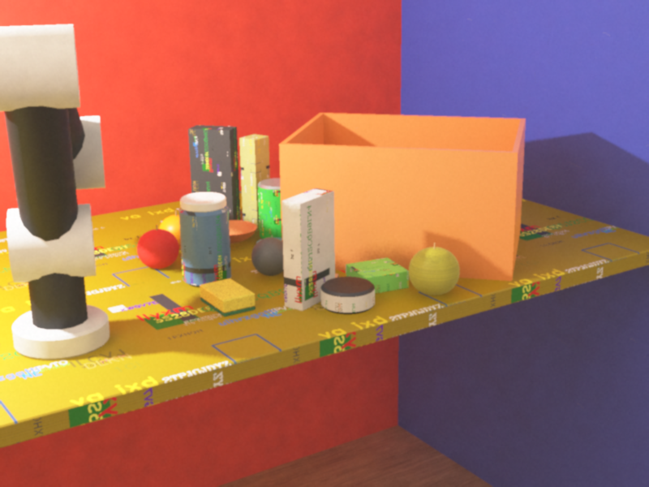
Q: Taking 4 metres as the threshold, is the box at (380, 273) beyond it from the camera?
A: No
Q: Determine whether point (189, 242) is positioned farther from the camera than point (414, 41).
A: No
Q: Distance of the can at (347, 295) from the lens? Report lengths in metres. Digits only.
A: 1.55
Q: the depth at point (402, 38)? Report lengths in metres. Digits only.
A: 2.44
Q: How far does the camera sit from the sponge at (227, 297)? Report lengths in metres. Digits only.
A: 1.56
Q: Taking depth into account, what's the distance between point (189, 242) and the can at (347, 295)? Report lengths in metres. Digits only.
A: 0.29
